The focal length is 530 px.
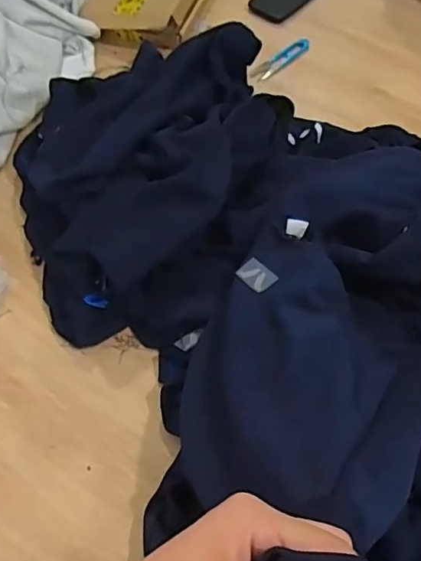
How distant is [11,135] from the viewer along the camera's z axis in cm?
79.2

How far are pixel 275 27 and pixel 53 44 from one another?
363 mm

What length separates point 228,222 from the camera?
0.64 m

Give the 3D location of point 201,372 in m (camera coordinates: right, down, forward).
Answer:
(-0.009, 0.095, 0.545)

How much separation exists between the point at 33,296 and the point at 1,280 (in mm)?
41

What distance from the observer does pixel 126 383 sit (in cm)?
61.2

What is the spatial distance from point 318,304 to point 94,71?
0.59 m

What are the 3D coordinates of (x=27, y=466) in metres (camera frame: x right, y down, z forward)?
(-0.195, 0.199, 0.567)

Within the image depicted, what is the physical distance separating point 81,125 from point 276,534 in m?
0.58

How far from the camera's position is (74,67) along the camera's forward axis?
0.88m

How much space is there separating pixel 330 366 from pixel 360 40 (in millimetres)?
646

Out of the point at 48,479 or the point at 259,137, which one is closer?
the point at 48,479

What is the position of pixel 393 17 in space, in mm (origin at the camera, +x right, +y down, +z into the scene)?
(310, -444, 908)

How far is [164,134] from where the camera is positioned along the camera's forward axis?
0.64 meters

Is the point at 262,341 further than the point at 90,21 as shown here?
No

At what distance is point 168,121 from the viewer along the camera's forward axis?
2.186ft

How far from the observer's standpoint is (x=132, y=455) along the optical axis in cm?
56.6

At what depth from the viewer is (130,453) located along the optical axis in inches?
22.34

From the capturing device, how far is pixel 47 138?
72.1cm

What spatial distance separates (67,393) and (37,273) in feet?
0.57

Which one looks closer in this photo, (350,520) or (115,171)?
(350,520)

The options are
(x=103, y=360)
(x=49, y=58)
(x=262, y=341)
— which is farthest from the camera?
(x=49, y=58)

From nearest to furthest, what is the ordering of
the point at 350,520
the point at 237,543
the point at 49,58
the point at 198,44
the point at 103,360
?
the point at 237,543, the point at 350,520, the point at 103,360, the point at 198,44, the point at 49,58
